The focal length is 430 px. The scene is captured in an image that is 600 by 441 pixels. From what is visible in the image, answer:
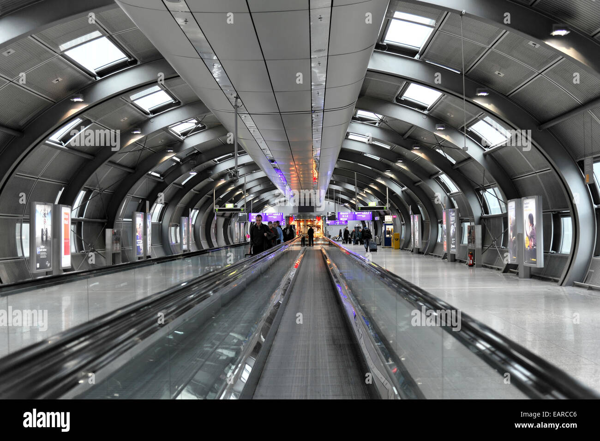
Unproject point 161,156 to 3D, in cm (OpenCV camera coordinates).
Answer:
(-791, -363, 2427)

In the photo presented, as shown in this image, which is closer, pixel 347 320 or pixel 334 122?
pixel 347 320

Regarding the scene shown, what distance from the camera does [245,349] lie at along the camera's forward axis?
547 cm

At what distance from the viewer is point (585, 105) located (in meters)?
12.0

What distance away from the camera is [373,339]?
6.36 metres

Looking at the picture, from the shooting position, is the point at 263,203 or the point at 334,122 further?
the point at 263,203

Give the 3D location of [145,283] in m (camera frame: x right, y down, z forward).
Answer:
(-3.41, 1.39, 9.38)

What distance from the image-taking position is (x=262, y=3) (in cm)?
608

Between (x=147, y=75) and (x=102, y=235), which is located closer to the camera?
(x=147, y=75)

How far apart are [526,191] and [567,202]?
4.19 m

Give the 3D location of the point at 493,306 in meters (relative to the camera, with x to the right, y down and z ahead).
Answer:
(4.97, 2.22, 10.95)

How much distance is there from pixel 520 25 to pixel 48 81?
13360 millimetres

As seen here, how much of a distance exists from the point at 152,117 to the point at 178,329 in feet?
58.0

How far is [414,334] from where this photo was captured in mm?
4168

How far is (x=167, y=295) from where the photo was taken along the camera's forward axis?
4.31 meters

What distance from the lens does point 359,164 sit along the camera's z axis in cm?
3519

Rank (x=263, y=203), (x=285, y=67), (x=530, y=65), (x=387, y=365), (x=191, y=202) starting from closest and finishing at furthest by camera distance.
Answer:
(x=387, y=365) → (x=285, y=67) → (x=530, y=65) → (x=191, y=202) → (x=263, y=203)

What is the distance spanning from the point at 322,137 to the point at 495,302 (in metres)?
7.95

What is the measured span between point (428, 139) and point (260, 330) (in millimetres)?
18267

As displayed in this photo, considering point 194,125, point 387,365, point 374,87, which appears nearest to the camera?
point 387,365

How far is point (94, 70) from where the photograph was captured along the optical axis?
14000 mm

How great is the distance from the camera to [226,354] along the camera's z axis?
4648mm

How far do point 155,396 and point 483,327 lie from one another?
210cm
